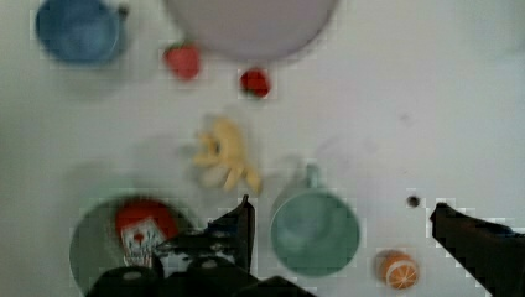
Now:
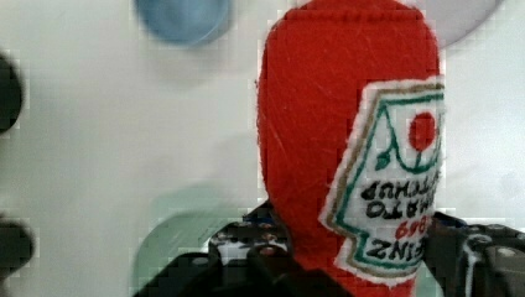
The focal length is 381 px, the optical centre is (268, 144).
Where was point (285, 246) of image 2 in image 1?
on the gripper
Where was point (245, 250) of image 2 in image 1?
on the gripper
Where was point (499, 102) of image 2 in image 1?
out of view
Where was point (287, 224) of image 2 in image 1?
on the gripper
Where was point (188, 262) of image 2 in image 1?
on the gripper
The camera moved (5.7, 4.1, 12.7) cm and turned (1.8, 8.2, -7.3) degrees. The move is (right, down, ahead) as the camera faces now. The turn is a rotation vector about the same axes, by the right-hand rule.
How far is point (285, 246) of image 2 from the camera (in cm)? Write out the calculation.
In image 1: it moves with the camera, so can't triangulate
Depth by eye ≈ 11.5 cm
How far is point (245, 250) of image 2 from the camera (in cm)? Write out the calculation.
In image 1: it moves with the camera, so can't triangulate
Depth by eye ≈ 11.1 cm
